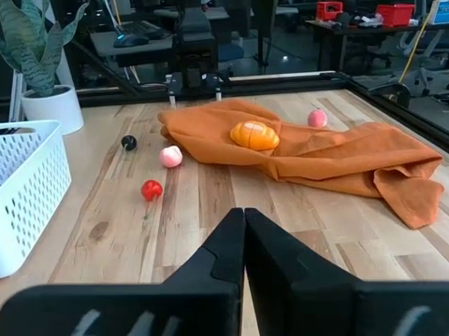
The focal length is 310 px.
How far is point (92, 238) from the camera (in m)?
0.33
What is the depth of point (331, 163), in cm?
36.4
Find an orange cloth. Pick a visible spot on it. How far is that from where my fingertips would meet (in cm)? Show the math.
Where the fingertips would meet: at (243, 220), depth ~ 10.9 cm
Orange cloth: at (367, 161), depth ~ 35.7 cm
Forward = object depth - fingertip depth = 35.7 - 10.9 = 24.8 cm
Right of the fingertips ~ 17.0 cm
Down from the fingertips ~ -2.6 cm
Straight-line distance = sqrt(forward**2 + right**2 + down**2) = sqrt(24.8**2 + 17.0**2 + (-2.6)**2) = 30.2 cm
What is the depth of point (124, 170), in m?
0.45
